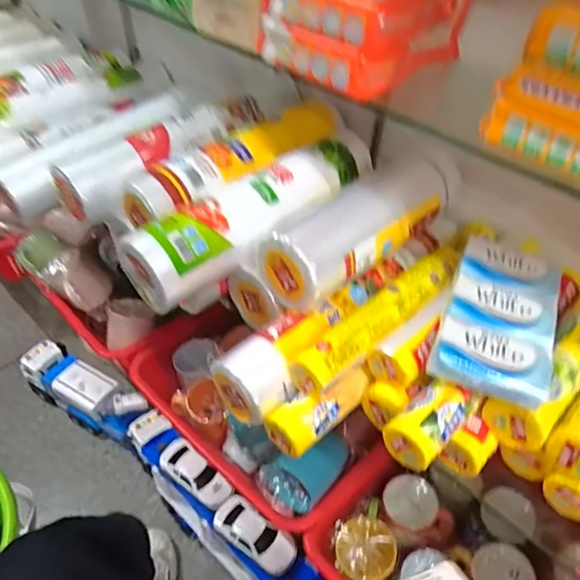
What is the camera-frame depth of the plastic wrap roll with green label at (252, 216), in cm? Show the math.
Edge pixels: (131, 284), (371, 160)
True size across the view ≈ 29.2 cm
Apparent size = √((371 − 131)² + (284 − 160)²) = 270 px
Focal length ≈ 490 px
Depth = focal length × true size / apparent size = 490 × 29.2 / 270 = 53.0 cm
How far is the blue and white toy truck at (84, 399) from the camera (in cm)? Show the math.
Edge pixels: (22, 355), (130, 424)
True size across the view ≈ 27.1 cm
Apparent size = √((130 − 22)² + (424 − 355)²) = 128 px
Depth = focal length × true size / apparent size = 490 × 27.1 / 128 = 103.7 cm
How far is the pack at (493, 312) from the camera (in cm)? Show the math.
Edge pixels: (527, 253), (483, 395)
True size across the view ≈ 13.4 cm
Apparent size = √((527 − 483)² + (395 − 253)²) = 149 px
Depth = focal length × true size / apparent size = 490 × 13.4 / 149 = 44.1 cm
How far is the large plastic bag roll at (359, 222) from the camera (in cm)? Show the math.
Edge pixels: (270, 287), (455, 164)
True size across the view ≈ 24.4 cm
Apparent size = √((455 − 270)² + (287 − 164)²) = 222 px
Depth = focal length × true size / apparent size = 490 × 24.4 / 222 = 53.9 cm
